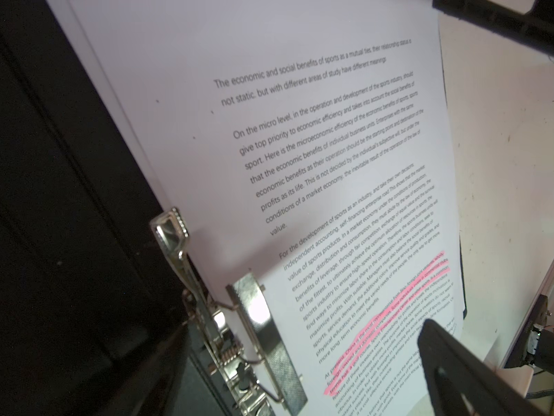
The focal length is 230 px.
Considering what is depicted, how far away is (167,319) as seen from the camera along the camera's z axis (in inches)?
3.95

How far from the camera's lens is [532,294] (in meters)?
0.38

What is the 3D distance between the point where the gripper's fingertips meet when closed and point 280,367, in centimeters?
1.2

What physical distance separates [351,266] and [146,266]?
0.11 m

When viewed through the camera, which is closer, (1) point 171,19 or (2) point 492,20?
(1) point 171,19

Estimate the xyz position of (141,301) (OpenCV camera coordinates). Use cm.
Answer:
(-5.1, 3.3, 9.5)

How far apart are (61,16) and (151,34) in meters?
0.02

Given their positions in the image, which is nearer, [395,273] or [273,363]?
[273,363]

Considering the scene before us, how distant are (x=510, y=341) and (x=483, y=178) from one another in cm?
29.9

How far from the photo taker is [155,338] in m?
0.10

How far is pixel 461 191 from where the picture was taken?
0.693ft

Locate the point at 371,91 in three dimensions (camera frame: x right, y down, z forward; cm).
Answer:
(5.9, -6.8, 14.0)

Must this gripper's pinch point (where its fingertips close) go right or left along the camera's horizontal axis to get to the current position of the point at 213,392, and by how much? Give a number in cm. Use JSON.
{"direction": "left", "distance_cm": 3.8}

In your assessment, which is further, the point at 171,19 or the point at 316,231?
the point at 316,231

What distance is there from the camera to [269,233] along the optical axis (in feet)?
0.39

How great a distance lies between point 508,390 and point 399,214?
121 millimetres

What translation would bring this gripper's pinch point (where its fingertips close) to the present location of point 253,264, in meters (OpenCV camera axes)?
(-0.019, -0.024, 0.021)

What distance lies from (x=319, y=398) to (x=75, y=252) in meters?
0.15

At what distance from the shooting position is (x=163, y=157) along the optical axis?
0.09 m

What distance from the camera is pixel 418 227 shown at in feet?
0.59

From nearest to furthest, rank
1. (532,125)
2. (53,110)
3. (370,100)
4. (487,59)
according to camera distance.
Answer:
(53,110), (370,100), (487,59), (532,125)

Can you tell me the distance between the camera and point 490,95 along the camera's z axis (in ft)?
0.73

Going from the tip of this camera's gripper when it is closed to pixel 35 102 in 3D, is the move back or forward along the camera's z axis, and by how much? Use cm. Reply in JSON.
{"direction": "back", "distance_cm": 1.8}

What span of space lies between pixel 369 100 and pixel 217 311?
0.14m

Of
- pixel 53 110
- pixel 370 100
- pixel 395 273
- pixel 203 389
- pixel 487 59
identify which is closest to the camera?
pixel 53 110

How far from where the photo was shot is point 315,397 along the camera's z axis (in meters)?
0.14

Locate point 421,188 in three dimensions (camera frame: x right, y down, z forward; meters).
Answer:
(0.118, -0.015, 0.177)
